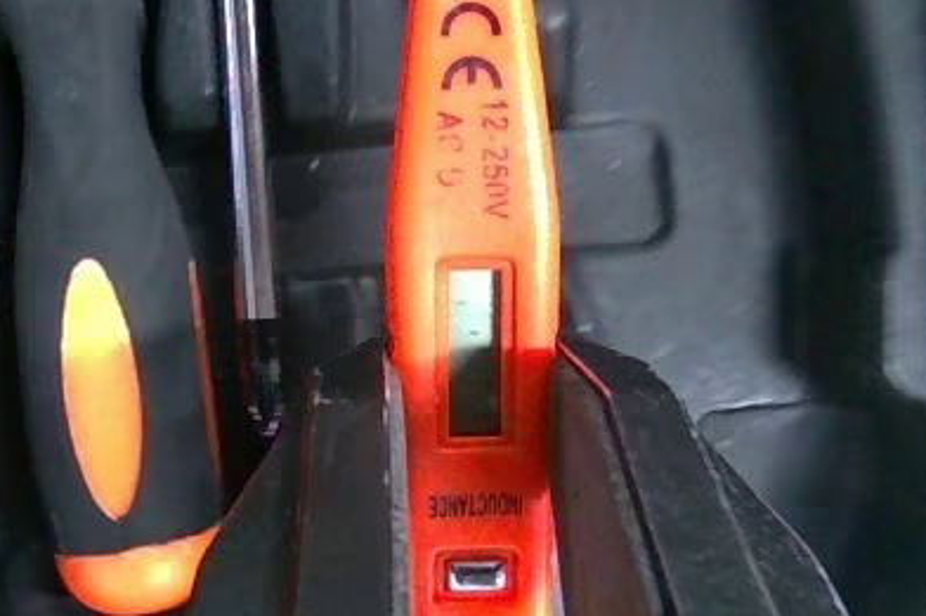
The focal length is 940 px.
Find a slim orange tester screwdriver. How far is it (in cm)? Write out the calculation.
Position in the image: (461, 175)
Edge pixels: (386, 251), (561, 251)
Size in the image = 561 - 386 = 175 px
Real size ≈ 1.7 cm
Distance = focal length * real size / size in the image = 940 * 1.7 / 175 = 9.1 cm
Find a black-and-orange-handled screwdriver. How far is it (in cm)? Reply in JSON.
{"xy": [109, 390], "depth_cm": 11.3}
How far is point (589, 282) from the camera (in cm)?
13.5
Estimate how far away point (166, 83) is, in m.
0.123
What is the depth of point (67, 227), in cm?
11.5
